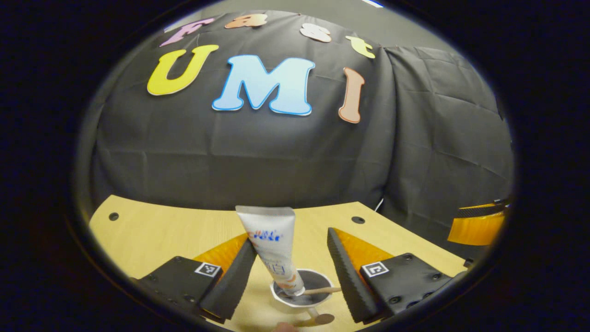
Out of the surface at (x=176, y=129) and the surface at (x=303, y=240), which is closer in?
surface at (x=303, y=240)
If I'm looking through this camera, how far away is the surface at (x=236, y=87), in m? No need to be exact.
0.48
What is the depth value of the surface at (x=294, y=169), in m? No need to be exact.
0.64
How far away does the surface at (x=188, y=118) sit from the point where this was shot, in m? No need to be exact.
0.44
Is the surface at (x=379, y=237) nearer the camera than the surface at (x=372, y=140), or is it the reverse?
surface at (x=379, y=237)
Calculate the distance from the surface at (x=379, y=237) to the surface at (x=303, y=240). Use m. No need to be exact.
0.25
